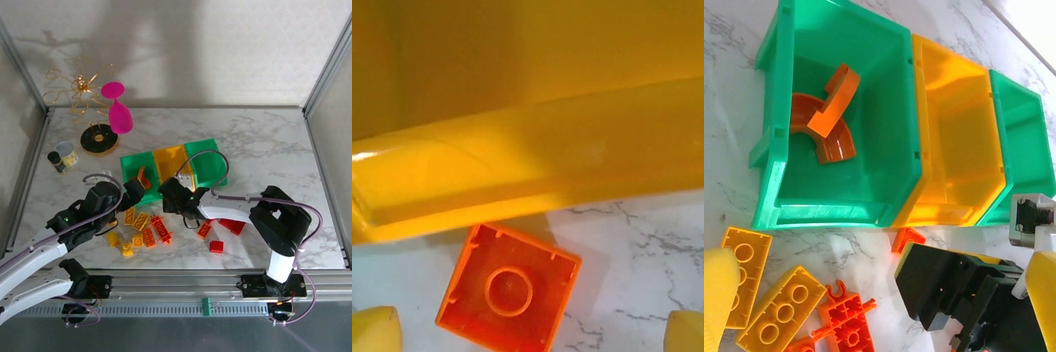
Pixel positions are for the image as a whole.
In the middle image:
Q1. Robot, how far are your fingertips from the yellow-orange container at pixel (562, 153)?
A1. 4.3 cm

